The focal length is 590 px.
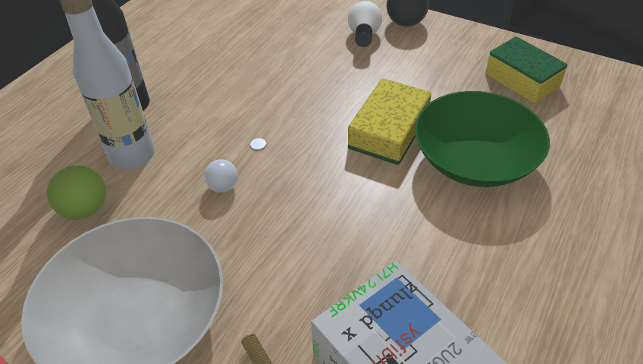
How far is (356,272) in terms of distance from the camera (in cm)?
64.2

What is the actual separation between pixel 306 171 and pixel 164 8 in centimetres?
46.2

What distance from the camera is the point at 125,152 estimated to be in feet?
2.411

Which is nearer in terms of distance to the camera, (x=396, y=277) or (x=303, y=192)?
(x=396, y=277)

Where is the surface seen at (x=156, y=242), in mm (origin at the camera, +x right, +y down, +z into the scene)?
(-179, 66, 647)

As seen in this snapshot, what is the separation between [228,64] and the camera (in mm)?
901

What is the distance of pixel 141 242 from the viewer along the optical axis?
2.126 ft

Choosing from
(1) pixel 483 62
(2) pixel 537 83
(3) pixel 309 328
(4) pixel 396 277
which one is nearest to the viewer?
(4) pixel 396 277

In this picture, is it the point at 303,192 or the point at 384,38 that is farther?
the point at 384,38

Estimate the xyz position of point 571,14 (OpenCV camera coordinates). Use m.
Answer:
(0.824, -0.552, 1.961)

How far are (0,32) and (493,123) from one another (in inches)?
94.08

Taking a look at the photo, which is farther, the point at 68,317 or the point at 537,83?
the point at 537,83

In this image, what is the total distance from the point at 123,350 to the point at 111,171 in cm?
25.8

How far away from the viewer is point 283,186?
73.0 centimetres

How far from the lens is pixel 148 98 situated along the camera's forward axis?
33.32 inches

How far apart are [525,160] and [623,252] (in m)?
0.151

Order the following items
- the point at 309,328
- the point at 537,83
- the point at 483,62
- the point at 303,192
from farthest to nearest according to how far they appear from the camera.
the point at 483,62 > the point at 537,83 > the point at 303,192 > the point at 309,328

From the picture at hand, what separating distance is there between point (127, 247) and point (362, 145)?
12.11 inches

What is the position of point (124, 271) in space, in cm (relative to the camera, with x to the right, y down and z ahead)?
(-21.3, 9.6, 64.3)

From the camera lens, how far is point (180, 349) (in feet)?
1.859

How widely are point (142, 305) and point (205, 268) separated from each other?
7.6 centimetres

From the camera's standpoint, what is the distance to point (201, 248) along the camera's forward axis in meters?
0.624

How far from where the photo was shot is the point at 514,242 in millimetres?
664
